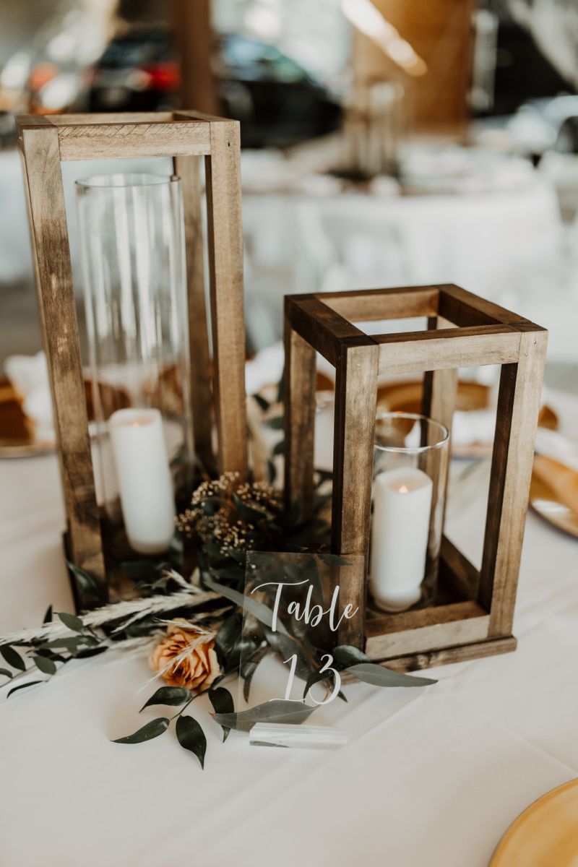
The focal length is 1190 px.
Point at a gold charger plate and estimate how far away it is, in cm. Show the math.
Position in the image: (464, 404)
Edge pixels: (377, 391), (555, 428)
Size in pixels = sqrt((555 - 377)^2 + (428 - 391)^2) = 182 px
Actual size ≈ 25.4 cm
Distance = focal length * actual size / size in pixels = 1190 * 25.4 / 182 = 166.1 cm
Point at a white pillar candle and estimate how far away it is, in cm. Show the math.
Position in the image: (143, 478)
Edge pixels: (133, 409), (153, 553)
Size in pixels = sqrt((153 - 133)^2 + (553 - 409)^2) = 145 px
Actual size ≈ 15.0 cm
Distance = focal length * actual size / size in pixels = 1190 * 15.0 / 145 = 123.1 cm
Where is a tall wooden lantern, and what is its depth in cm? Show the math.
Position in the image: (62, 305)
Edge pixels: (104, 586), (142, 114)
Size in pixels = sqrt((142 - 104)^2 + (586 - 114)^2) = 474 px
Actual size ≈ 44.5 cm
Distance = focal length * actual size / size in pixels = 1190 * 44.5 / 474 = 111.7 cm
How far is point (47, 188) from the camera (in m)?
1.05
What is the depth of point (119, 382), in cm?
124.7
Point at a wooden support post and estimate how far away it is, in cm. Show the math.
Position in the image: (63, 344)
Edge pixels: (35, 129), (105, 590)
Size in pixels = sqrt((105 - 35)^2 + (590 - 129)^2) = 466 px
Actual size ≈ 43.2 cm
Distance = focal length * actual size / size in pixels = 1190 * 43.2 / 466 = 110.3 cm
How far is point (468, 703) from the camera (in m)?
1.10
